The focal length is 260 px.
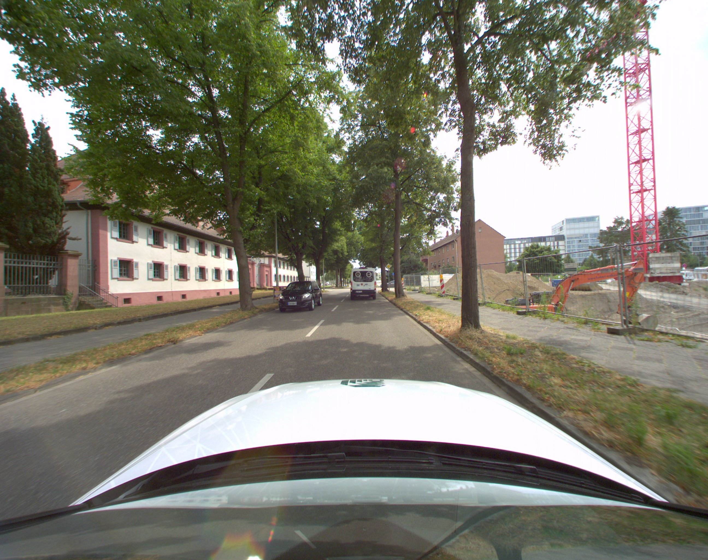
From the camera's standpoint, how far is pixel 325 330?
8141 millimetres

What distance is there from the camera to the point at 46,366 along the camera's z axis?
192 inches

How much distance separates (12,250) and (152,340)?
52.0 ft

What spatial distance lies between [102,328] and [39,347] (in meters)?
2.87

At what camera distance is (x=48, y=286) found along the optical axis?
52.5 ft

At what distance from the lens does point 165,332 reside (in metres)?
8.23

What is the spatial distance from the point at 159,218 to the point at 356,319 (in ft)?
42.4

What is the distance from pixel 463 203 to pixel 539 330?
3.60 m

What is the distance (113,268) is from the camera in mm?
19381

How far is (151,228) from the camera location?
22977 millimetres

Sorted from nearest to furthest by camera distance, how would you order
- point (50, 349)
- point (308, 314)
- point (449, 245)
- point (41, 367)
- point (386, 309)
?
point (41, 367)
point (50, 349)
point (308, 314)
point (386, 309)
point (449, 245)

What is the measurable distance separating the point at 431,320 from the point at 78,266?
71.7 ft

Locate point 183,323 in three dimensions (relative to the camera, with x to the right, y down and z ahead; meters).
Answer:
(-6.67, 1.68, 10.05)

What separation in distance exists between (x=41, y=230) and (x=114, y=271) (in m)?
4.94

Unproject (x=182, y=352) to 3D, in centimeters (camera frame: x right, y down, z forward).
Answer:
(-407, 169, 612)

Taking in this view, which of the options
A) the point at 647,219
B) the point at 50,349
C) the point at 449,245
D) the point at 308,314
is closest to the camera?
the point at 50,349

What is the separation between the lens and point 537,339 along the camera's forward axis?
5.59 meters

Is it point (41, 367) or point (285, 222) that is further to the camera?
point (285, 222)

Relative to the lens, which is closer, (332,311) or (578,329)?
(578,329)

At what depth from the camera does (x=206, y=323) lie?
997cm

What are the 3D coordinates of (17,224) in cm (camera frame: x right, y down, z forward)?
(-1884, -293, 1461)

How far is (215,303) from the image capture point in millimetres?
17097
